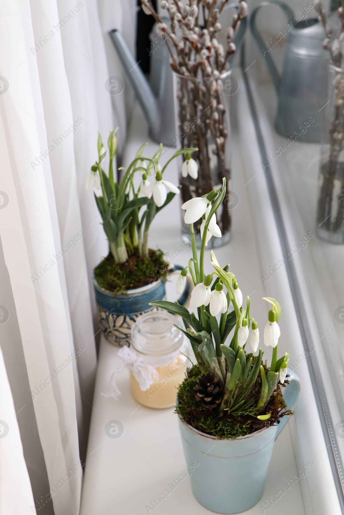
(1) Which is larger in absolute terms, the glass candle jar located at (159, 357) or the glass vase located at (209, 141)?
Solution: glass vase
(2) Test: the pine cone located at (208, 391) width greater than 1 centimeter? Answer yes or no.
Solution: yes
(3) If I'm looking through this camera, how far away is the metal watering can located at (159, 83)? Use cm. Number only.
Solution: 120.0
(4) Estimate the physical length of the snowdrop plant located at (225, 328) from the picture. Use cm. Number only.
Solution: 19.2
(5) how long is the thing, the light blue metal pot located at (233, 461)
Use cm. Number only.
Solution: 13.9
